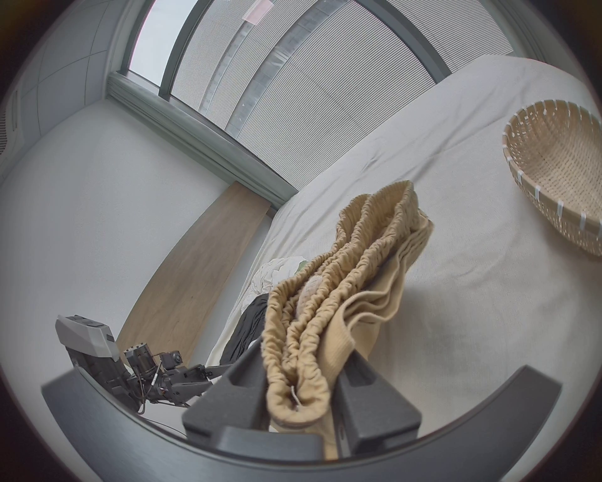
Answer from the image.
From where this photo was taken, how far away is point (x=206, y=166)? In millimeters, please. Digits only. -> 1231
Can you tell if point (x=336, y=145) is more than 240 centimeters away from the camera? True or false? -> False.
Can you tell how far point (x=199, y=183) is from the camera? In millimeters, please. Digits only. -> 1163
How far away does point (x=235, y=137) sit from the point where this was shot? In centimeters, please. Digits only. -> 116.2
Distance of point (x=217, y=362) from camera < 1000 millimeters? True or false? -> True.
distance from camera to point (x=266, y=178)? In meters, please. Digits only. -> 1.242
